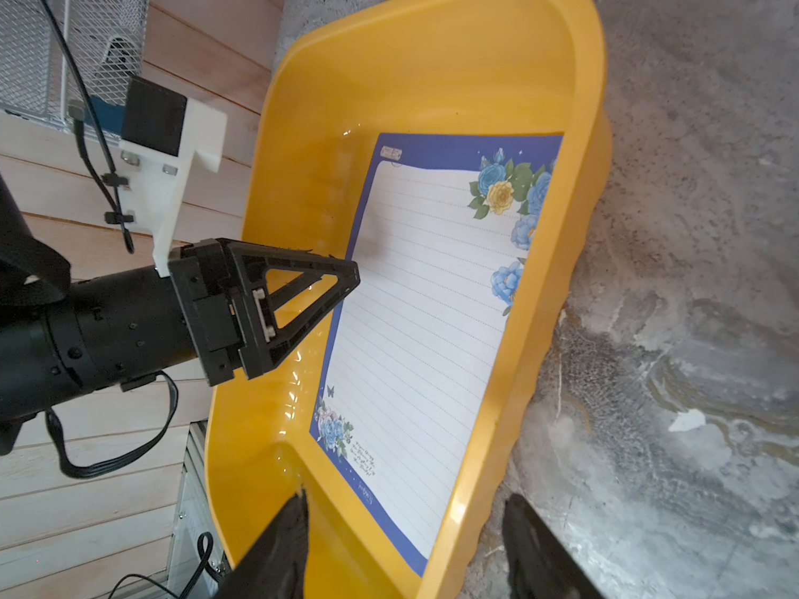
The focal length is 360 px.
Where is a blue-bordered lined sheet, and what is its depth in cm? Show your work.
Pixel: (453, 191)
Opposite edges: (362, 501), (471, 136)
Span in pixels = √((471 − 362)² + (501 − 136)²) = 381 px
True span ≈ 24.3 cm
Distance from the camera = focal length × true span ÷ span in pixels = 360 × 24.3 ÷ 381 = 23.0 cm
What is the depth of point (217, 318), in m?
0.178
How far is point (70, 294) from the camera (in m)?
0.169
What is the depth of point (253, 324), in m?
0.179
